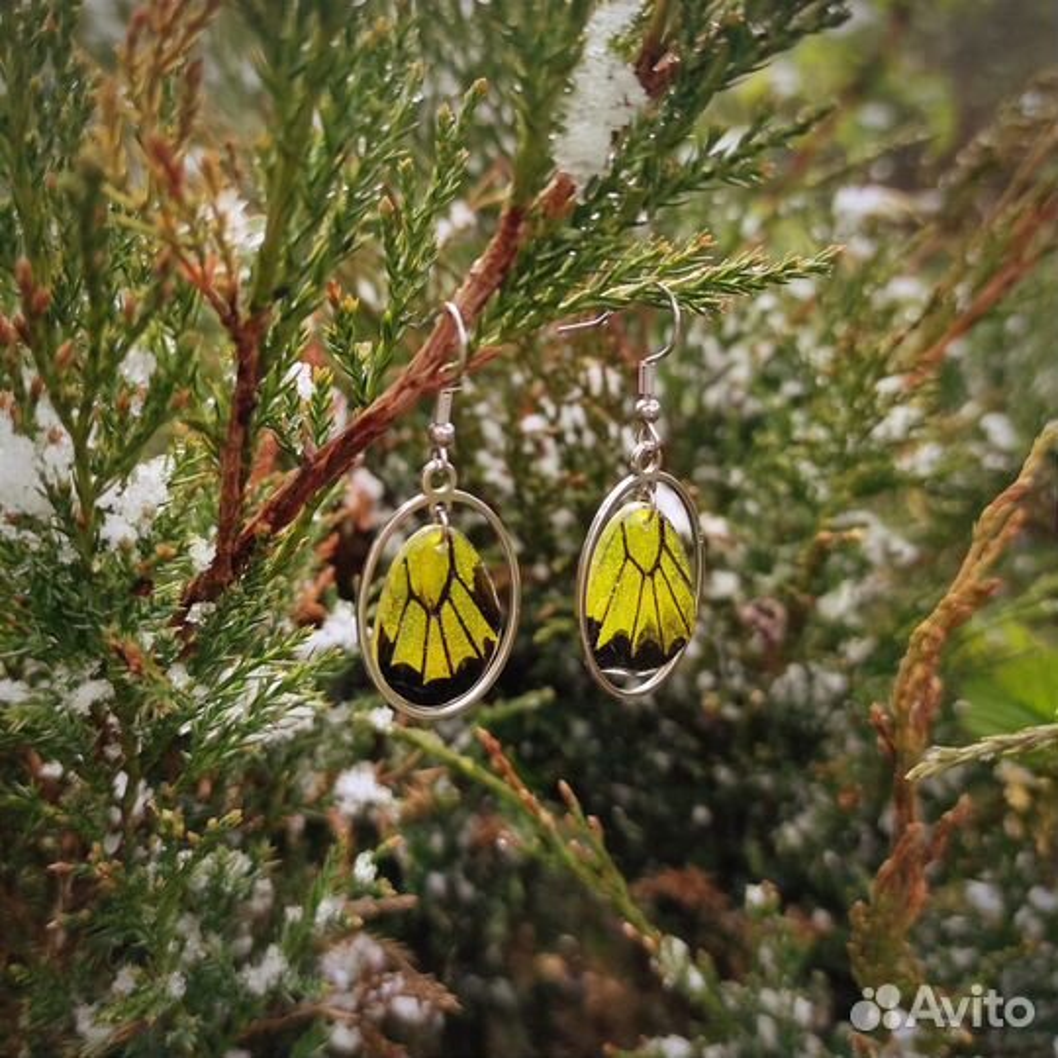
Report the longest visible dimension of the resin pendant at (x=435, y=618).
About 2.2 centimeters.
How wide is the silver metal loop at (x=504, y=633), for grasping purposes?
About 2.0 centimeters.
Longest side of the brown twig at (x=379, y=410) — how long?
About 6.6 centimeters.
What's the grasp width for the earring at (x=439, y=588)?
About 1.9 centimeters.
